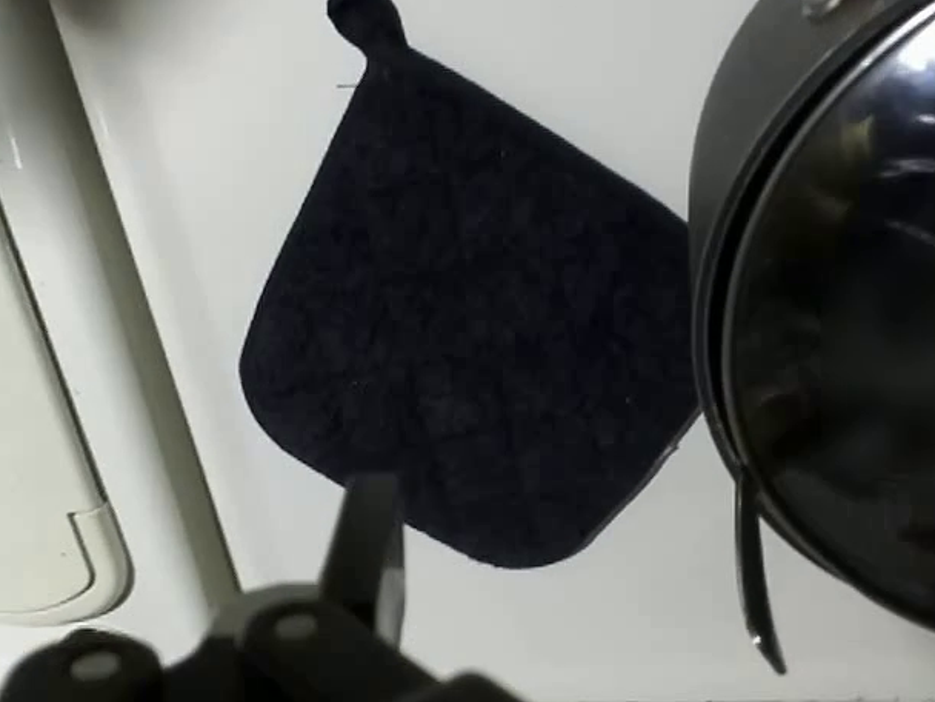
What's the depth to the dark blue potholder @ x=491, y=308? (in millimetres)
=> About 395 mm.
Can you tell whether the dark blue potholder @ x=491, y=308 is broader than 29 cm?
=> No.
